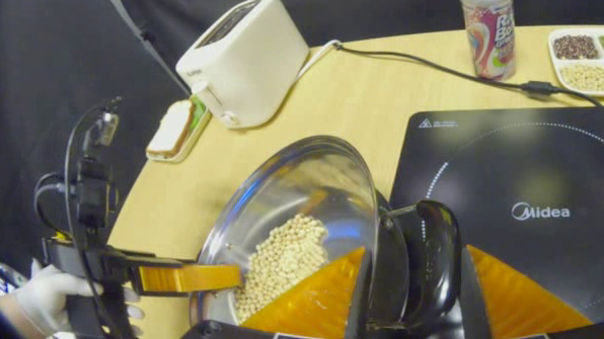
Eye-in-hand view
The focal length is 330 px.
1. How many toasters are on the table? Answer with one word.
One
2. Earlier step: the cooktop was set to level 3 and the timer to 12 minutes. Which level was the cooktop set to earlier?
Level 3
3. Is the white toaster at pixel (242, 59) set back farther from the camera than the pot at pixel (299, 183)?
yes
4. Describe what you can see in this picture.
A metal pot holding pale round beans is tilted on a light wooden table beside a black Midea cooktop, with a white toaster, bread on a tray and a colourful cup nearby.
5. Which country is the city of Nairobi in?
Nairobi is in Kenya.
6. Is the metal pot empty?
No, it isn't.
